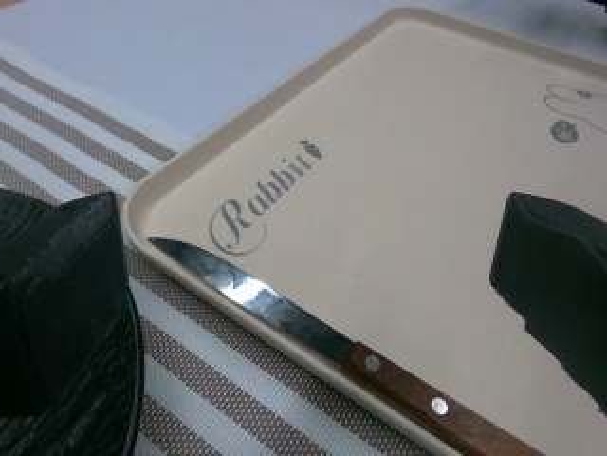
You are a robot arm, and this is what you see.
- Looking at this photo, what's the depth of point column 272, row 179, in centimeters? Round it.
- 24 centimeters
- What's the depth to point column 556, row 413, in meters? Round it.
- 0.17 meters
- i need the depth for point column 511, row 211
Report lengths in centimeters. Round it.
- 9 centimeters
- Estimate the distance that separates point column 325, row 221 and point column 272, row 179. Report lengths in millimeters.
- 42 millimeters
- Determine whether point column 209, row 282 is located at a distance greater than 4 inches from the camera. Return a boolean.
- true
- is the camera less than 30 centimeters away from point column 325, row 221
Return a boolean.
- true
